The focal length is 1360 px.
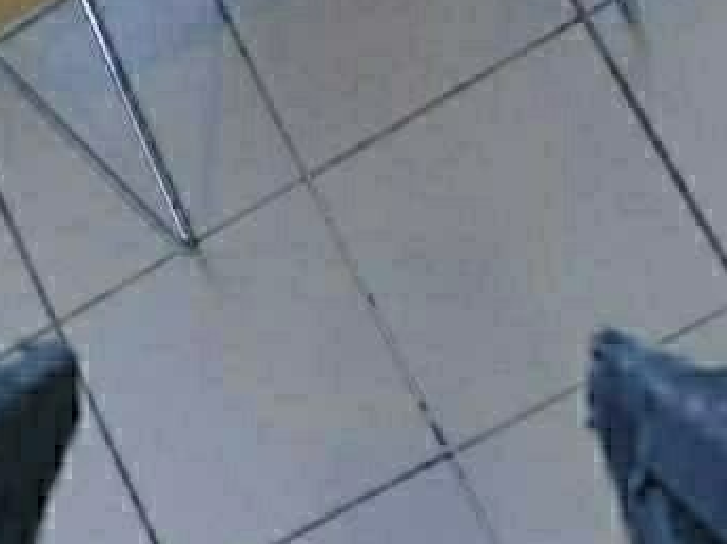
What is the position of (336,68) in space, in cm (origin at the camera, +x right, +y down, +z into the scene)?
(-2.5, -18.8, 127.0)

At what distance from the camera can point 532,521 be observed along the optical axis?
3.898 feet

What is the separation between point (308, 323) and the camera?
125.1 cm

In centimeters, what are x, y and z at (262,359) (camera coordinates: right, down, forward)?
(-9.3, 8.1, 125.7)

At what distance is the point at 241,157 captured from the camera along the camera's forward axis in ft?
4.201

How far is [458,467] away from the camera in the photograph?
120.7 cm

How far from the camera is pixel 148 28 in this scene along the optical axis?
1313 millimetres

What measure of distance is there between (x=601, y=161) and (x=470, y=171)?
117mm

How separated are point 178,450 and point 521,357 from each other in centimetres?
32.9

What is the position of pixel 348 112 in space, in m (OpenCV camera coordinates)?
(-0.013, -0.147, 1.263)

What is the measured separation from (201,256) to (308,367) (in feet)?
0.484

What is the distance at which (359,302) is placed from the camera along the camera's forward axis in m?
1.243

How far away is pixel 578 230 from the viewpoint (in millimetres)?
1205

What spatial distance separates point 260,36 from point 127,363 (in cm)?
33.1

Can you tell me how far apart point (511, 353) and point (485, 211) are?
0.423 feet

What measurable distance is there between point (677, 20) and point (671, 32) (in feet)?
0.040

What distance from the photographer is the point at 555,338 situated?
1.201 m

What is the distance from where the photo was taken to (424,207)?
48.78 inches
